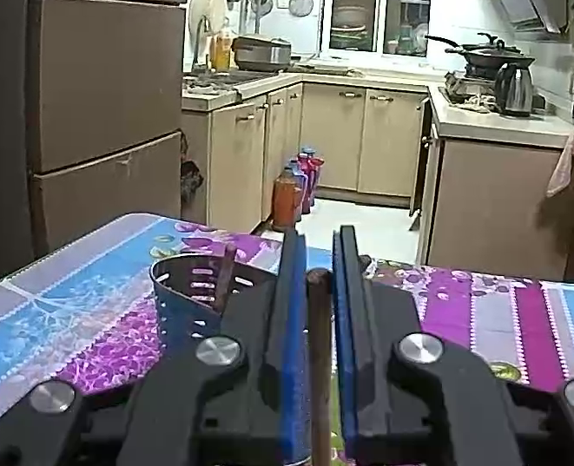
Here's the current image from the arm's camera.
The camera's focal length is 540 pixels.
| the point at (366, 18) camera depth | 343.1 centimetres. |
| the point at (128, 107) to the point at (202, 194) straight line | 76.4 centimetres. |
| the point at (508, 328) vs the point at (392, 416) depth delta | 53.9 centimetres. |
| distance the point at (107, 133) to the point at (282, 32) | 262.7 centimetres. |
